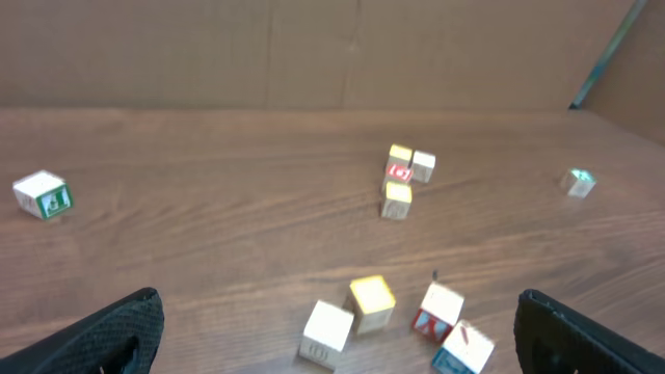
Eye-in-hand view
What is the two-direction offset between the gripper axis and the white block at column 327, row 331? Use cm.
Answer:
0.4 cm to the left, 13.1 cm down
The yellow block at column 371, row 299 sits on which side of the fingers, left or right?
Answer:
right
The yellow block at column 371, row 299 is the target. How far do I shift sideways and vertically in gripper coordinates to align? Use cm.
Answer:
3.1 cm to the right, 13.1 cm down
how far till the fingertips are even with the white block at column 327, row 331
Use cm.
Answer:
10.4 cm
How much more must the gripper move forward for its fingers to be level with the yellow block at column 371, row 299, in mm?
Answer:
137 mm
